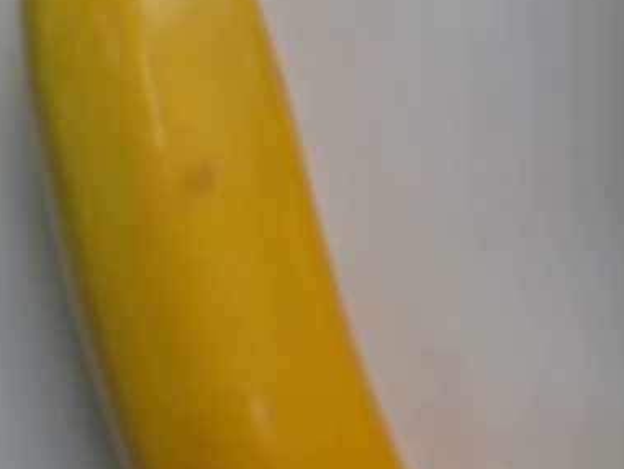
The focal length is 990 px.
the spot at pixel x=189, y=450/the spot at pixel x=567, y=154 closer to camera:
The spot at pixel x=189, y=450
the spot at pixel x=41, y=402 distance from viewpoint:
16cm
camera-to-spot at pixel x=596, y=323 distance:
16cm
